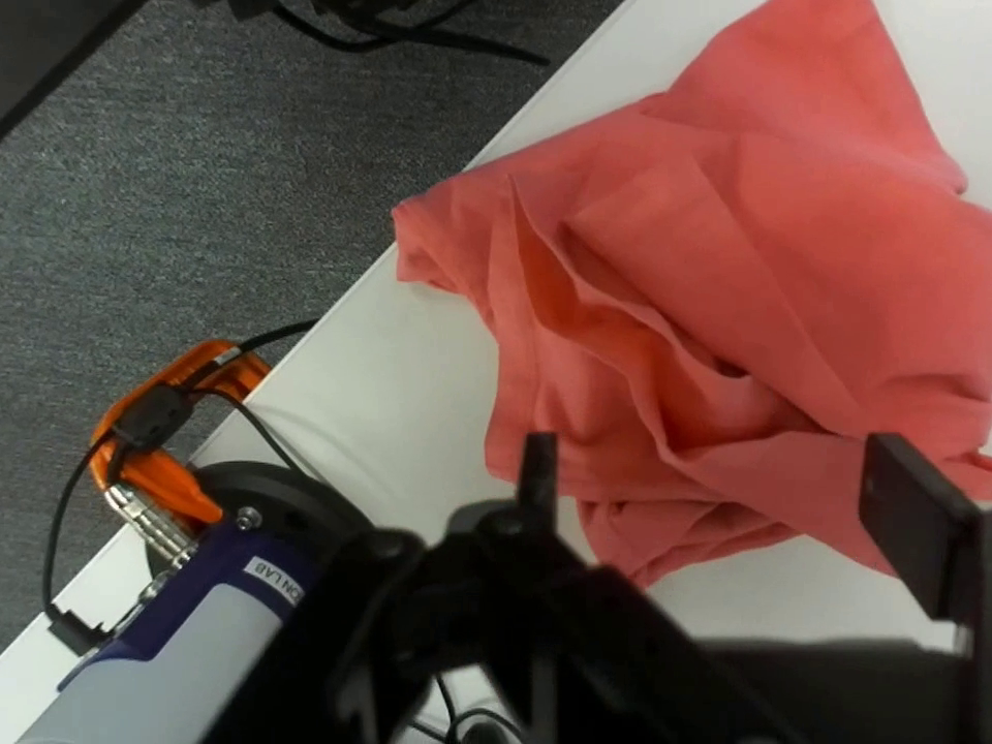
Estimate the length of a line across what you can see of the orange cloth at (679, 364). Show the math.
Real size: about 19.8 cm
Opposite edges: (490, 469), (972, 204)
Size in the image = sqrt((972 - 490)^2 + (469 - 204)^2) = 550 px
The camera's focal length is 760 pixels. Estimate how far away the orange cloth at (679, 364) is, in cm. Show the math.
Depth = focal length * real size / size in the image = 760 * 19.8 / 550 = 27.4 cm
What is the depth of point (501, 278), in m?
0.292
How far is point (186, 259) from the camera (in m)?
1.304
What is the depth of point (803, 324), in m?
0.259
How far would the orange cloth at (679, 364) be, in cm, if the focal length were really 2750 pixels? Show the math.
Depth = focal length * real size / size in the image = 2750 * 19.8 / 550 = 99.0 cm
